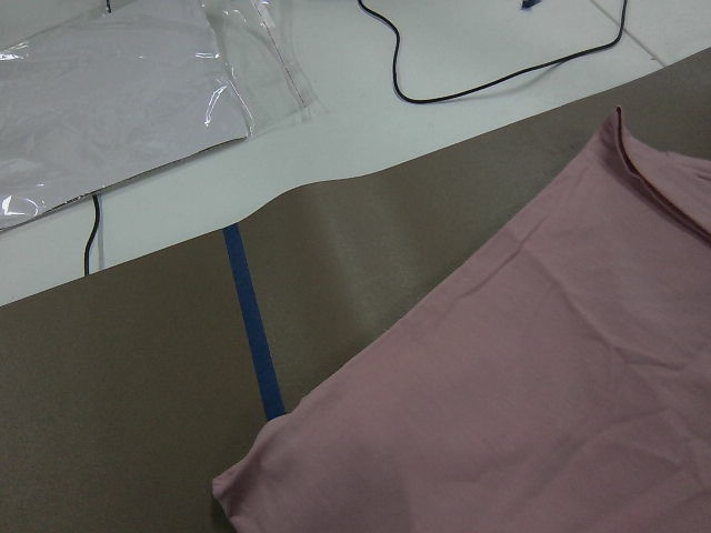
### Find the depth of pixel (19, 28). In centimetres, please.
67 cm

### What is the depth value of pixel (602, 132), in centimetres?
32 cm

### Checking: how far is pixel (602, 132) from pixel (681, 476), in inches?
8 in

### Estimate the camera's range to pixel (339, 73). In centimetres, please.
55 cm

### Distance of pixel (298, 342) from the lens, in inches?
11 in

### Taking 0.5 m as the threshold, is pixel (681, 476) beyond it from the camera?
no

